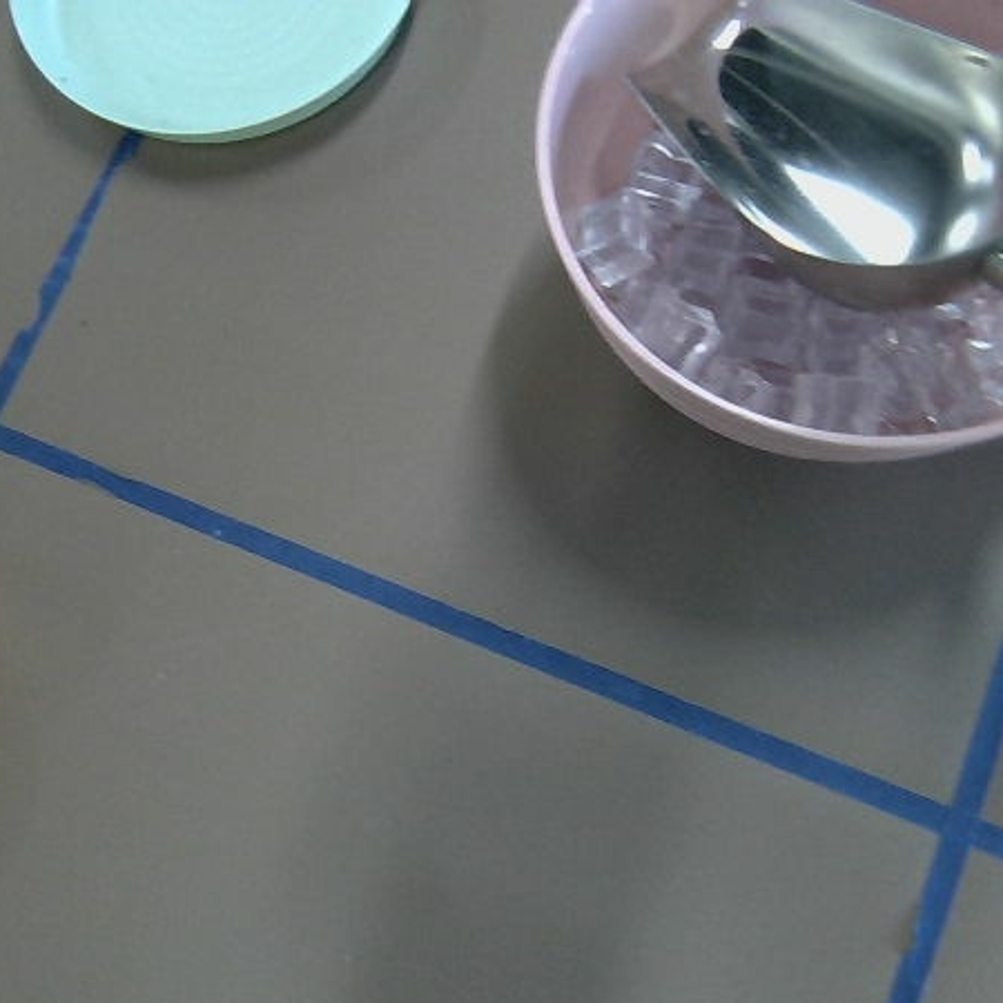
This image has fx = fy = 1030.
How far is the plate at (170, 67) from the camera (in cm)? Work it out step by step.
True span ≈ 14.4 cm
Edge pixels: (41, 71), (366, 71)
Apparent span = 366 - 41 = 325 px
Distance from the camera = focal length * true span / apparent span = 1030 * 14.4 / 325 = 45.6 cm
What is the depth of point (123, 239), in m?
0.44
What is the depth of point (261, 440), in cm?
41.4
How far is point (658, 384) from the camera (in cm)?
32.5
